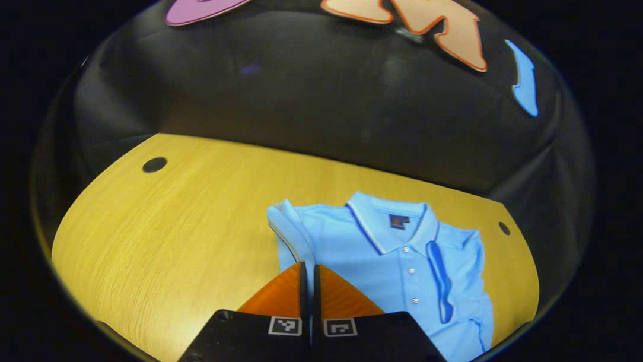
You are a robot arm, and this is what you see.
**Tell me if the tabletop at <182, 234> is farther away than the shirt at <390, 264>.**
no

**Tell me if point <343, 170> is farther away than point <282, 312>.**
yes

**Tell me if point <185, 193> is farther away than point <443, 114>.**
no

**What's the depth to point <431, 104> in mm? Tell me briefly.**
It's 272mm away.

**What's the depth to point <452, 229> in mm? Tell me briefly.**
About 253mm from the camera.

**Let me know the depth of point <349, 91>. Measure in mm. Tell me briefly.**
Approximately 277mm.

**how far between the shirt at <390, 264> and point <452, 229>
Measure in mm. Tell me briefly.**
They're about 155mm apart.

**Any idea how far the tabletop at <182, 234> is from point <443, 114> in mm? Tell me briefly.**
I get 453mm.

